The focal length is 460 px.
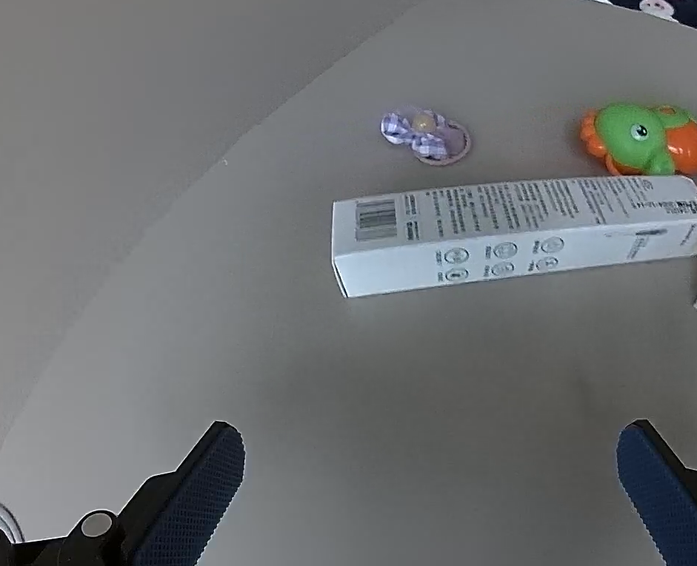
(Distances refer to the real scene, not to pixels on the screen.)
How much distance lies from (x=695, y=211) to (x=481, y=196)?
0.084 m

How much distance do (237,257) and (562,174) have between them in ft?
0.495

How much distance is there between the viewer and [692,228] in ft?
0.441

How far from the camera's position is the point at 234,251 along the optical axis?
0.198m

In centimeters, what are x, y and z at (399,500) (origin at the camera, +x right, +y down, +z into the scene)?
(1.3, 6.3, 12.2)

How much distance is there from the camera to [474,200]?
15.5 centimetres

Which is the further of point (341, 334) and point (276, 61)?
point (276, 61)

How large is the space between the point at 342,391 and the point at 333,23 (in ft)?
0.816

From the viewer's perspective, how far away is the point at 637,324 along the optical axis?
138mm

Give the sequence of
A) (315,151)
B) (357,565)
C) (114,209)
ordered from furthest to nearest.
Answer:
(315,151), (114,209), (357,565)

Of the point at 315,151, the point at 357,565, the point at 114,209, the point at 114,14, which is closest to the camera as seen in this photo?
the point at 357,565

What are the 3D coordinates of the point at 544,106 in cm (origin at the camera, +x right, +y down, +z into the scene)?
(10.5, -10.2, 22.5)

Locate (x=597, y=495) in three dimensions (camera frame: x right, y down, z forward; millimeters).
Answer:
(71, 62, 108)

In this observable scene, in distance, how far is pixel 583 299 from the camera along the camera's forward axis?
149 millimetres

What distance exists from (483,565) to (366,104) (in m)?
0.236

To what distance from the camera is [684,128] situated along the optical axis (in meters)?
0.165

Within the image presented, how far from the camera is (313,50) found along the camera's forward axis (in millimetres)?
272

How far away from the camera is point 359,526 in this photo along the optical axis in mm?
120

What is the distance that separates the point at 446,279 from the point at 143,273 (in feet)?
0.459

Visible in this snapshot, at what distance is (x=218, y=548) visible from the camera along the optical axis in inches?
4.84

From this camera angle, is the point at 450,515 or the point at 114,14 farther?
the point at 114,14

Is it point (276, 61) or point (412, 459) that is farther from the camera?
point (276, 61)

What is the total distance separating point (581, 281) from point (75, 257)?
0.700ft
